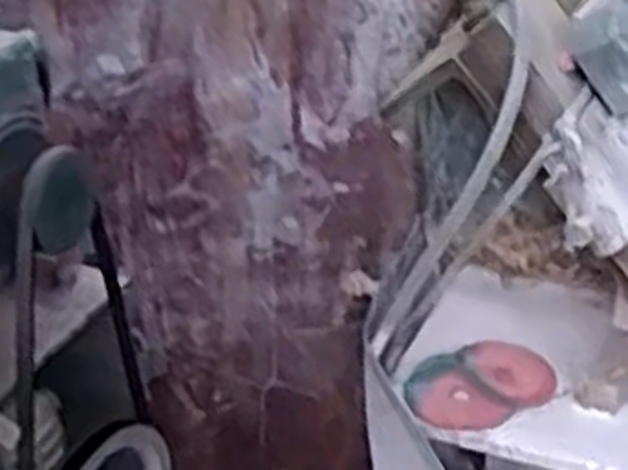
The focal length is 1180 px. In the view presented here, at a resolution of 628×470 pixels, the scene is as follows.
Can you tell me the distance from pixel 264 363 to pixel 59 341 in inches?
15.83

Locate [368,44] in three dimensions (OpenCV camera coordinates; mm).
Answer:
(54, -184, 1149)

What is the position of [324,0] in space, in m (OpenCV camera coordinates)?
(0.011, -0.219, 1.116)

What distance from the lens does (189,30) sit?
111.7 centimetres

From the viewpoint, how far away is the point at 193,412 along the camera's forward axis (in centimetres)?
137.3

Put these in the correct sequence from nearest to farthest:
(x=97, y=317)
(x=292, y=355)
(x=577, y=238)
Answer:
(x=577, y=238) → (x=97, y=317) → (x=292, y=355)

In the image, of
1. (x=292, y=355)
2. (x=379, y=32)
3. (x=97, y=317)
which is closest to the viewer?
(x=97, y=317)

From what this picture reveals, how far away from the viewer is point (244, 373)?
135.7 centimetres

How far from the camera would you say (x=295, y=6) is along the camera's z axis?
1115 millimetres

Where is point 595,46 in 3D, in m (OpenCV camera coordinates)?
(0.203, -0.137, 0.839)

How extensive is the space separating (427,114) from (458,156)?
0.048 m

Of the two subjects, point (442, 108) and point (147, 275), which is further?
point (147, 275)

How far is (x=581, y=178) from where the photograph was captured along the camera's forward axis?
0.823m

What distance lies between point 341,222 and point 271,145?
0.127m

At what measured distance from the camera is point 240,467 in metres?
1.446

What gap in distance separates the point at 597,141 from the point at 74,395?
49.2 centimetres

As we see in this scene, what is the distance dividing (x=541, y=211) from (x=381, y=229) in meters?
0.229

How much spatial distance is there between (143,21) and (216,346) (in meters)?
0.397

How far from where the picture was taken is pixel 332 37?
114.0 cm

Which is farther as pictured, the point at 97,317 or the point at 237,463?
the point at 237,463

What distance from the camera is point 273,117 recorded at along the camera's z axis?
118.3cm

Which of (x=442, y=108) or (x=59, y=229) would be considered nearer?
(x=59, y=229)

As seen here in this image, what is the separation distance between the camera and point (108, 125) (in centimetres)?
114.7
